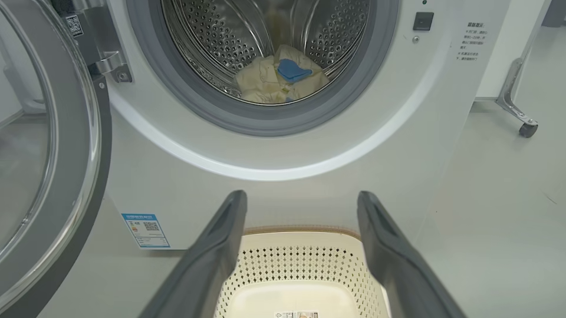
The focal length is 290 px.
Does this frame include the open door?

Yes

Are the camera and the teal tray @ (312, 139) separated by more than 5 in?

I don't see a teal tray.

